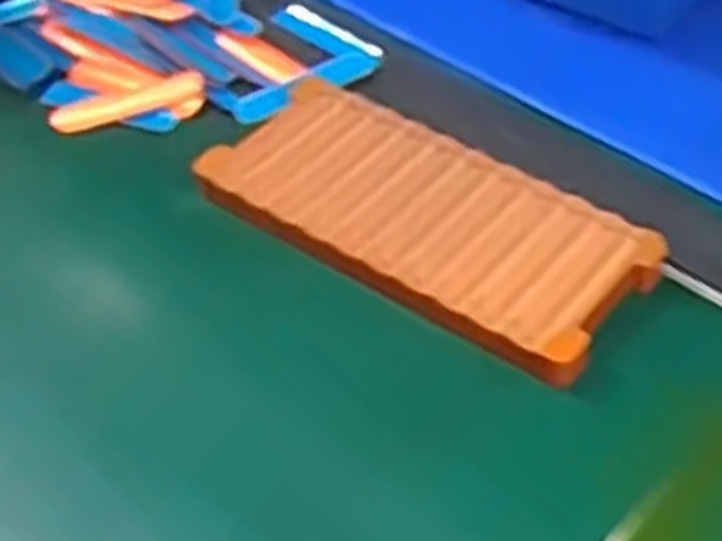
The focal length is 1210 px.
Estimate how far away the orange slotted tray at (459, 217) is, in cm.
46.9
